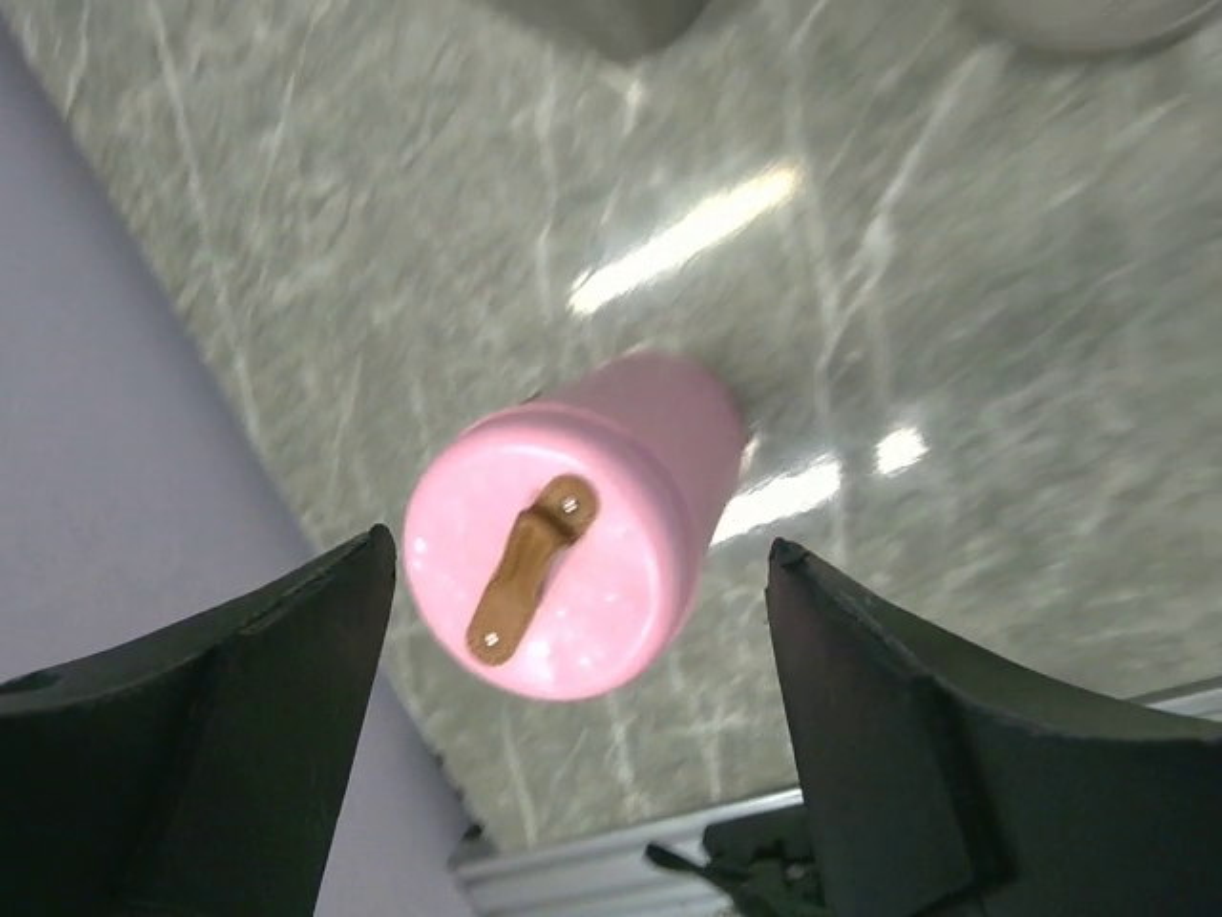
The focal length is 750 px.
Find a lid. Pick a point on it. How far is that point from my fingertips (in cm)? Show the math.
Where the fingertips would meet: pixel (578, 552), depth ≈ 14.9 cm
Lid: pixel (579, 587), depth ≈ 25.8 cm
Forward = object depth - fingertip depth = 25.8 - 14.9 = 10.9 cm
Right of the fingertips ≈ -0.4 cm
Down from the fingertips ≈ 2.5 cm
Total distance = √(forward² + right² + down²) = √(10.9² + (-0.4)² + 2.5²) = 11.2 cm
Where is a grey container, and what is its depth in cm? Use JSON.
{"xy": [634, 33], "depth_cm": 32.8}
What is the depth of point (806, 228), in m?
0.356
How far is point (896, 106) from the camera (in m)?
0.330
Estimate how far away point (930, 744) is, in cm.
7.3
